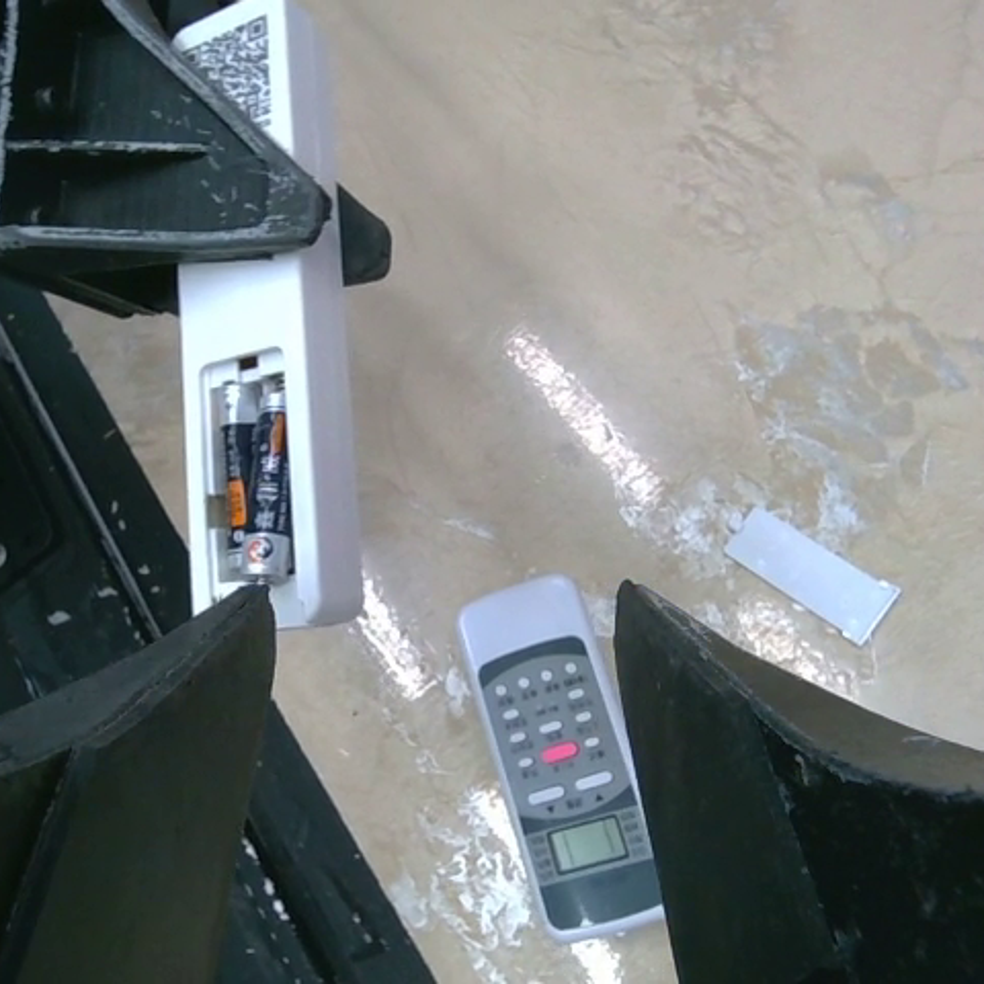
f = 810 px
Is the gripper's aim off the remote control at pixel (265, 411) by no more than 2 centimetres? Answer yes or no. No.
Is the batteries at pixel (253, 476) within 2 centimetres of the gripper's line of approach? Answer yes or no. No.
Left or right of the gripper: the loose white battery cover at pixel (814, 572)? right
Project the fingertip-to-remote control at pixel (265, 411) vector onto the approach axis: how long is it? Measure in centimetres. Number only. 5.0
